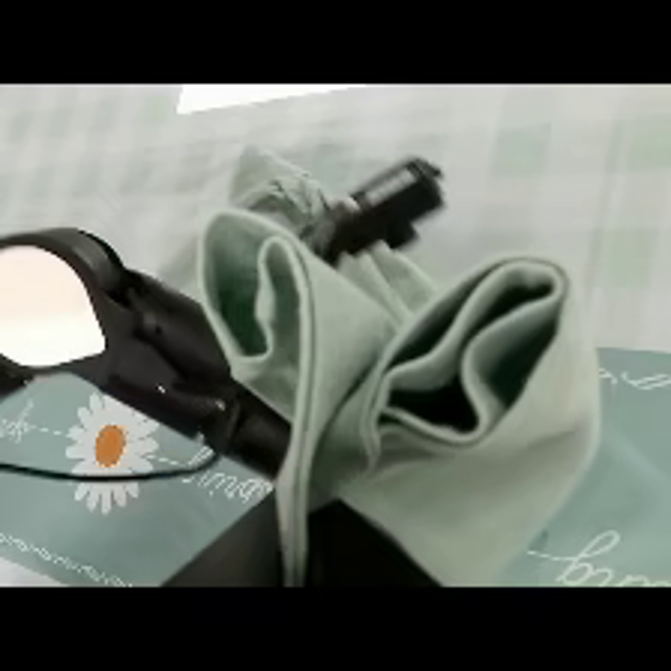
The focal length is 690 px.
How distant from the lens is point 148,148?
70.3 centimetres

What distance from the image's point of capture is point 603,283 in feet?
1.430

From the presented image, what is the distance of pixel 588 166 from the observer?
0.457m

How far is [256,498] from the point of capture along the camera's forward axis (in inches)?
21.22

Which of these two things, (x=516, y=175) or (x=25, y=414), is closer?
(x=516, y=175)

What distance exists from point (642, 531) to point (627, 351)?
107 millimetres

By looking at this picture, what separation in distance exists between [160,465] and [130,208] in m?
0.270

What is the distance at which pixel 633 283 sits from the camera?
42.6 centimetres

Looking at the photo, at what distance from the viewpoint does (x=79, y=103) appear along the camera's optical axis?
78.6cm

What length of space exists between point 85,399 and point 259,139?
0.981 feet

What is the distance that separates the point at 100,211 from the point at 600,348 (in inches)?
20.21

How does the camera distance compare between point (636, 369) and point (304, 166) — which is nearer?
point (636, 369)

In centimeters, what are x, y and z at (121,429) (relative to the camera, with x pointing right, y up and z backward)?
(-15.9, -5.3, -64.0)

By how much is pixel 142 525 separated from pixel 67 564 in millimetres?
97

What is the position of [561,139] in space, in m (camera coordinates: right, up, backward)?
(0.185, 0.160, -0.471)

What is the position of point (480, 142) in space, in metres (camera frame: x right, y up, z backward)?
(0.138, 0.169, -0.503)

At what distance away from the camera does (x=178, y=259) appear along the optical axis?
64.4 centimetres

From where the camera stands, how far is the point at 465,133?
0.511 meters

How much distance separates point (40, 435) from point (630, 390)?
0.542m

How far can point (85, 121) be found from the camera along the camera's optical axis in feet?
2.528

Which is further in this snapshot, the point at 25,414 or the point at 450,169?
the point at 25,414
